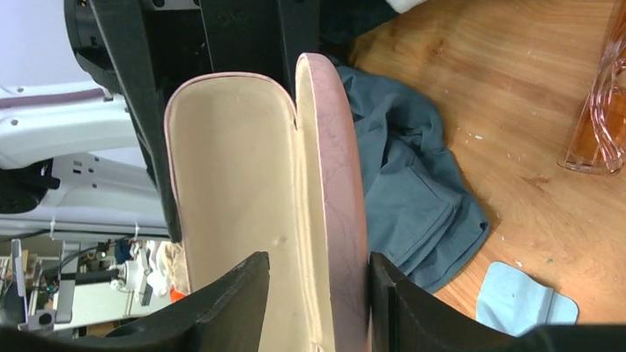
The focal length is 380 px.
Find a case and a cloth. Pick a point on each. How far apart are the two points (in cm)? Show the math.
Case: pixel (263, 153), depth ≈ 16.2 cm
Cloth: pixel (428, 224), depth ≈ 37.4 cm
Gap in the image plane ≈ 13.0 cm
Depth gap = 37.4 - 16.2 = 21.2 cm
Total distance = √(gap in the image plane² + depth gap²) = √(13.0² + 21.2²) = 24.9 cm
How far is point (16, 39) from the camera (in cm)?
59.8
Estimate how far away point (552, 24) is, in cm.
31.8
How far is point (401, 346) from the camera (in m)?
0.09
